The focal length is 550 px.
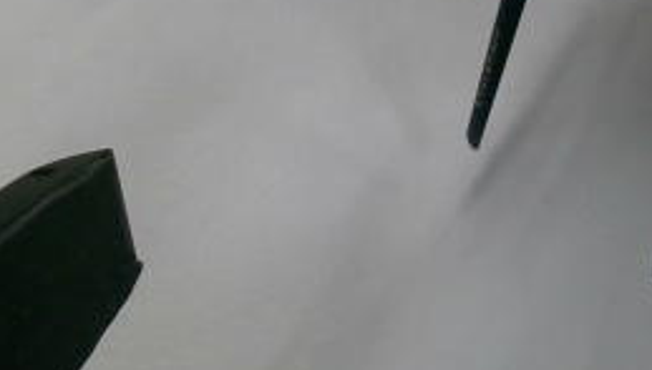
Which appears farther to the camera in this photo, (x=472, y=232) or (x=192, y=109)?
(x=192, y=109)

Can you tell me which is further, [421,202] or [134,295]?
[421,202]

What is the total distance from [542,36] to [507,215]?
0.10 m

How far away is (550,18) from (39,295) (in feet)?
0.79

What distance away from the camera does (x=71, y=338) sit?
74 millimetres

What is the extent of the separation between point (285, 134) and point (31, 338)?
14.5 cm

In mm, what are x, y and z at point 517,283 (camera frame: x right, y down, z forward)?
(65, 33, 180)

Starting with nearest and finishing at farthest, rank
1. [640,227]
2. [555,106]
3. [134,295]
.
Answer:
[134,295] → [640,227] → [555,106]

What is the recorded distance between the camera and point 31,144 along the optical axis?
7.81 inches

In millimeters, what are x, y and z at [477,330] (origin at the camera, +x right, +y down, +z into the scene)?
(49, 47, 171)

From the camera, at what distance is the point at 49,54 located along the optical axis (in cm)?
21.9

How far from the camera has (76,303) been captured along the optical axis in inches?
2.99

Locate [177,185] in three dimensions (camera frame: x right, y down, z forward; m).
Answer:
(-0.051, 0.000, 0.193)

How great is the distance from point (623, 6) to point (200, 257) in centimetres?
22.4

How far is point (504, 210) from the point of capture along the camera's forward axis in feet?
0.64

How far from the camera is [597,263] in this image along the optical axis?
185 mm

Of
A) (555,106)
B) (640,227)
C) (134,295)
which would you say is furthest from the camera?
(555,106)

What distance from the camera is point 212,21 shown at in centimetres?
23.3

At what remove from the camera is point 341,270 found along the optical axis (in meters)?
0.18

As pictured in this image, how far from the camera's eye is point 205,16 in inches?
9.22

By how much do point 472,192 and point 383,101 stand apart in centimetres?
5.0

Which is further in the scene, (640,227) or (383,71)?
(383,71)
